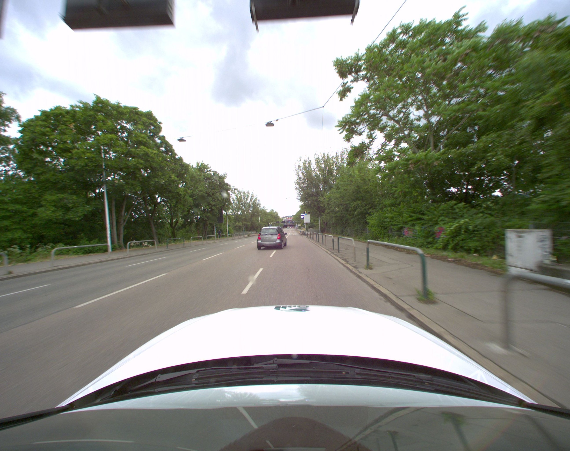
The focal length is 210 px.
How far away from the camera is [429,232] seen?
11.4 metres

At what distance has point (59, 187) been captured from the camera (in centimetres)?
1575

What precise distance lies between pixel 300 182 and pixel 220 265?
40.9 m

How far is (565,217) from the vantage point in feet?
18.4

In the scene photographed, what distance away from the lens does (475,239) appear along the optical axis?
8.48 metres

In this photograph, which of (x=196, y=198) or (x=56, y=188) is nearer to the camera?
(x=56, y=188)

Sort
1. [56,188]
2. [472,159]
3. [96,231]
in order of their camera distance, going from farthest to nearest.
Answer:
[96,231] > [56,188] > [472,159]

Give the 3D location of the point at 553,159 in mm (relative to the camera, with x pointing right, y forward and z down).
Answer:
(7444, 6010, -1794)

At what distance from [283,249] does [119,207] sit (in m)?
17.7

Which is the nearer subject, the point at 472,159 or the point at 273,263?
the point at 273,263

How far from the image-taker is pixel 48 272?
919 cm

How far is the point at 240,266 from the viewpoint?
27.1ft

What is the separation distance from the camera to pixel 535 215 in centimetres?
678

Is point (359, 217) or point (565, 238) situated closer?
point (565, 238)

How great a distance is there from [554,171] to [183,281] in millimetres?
10547

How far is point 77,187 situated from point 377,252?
2404cm

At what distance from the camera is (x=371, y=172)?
11547 millimetres

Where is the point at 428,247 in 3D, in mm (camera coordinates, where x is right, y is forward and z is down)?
(7313, 11197, 1216)

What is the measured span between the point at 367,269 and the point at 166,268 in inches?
294

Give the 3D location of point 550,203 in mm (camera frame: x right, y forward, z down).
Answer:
(6869, 5607, -544)

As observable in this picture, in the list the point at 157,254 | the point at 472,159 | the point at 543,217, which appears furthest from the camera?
the point at 157,254

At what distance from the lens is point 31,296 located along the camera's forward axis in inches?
208

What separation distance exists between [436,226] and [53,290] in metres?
14.0
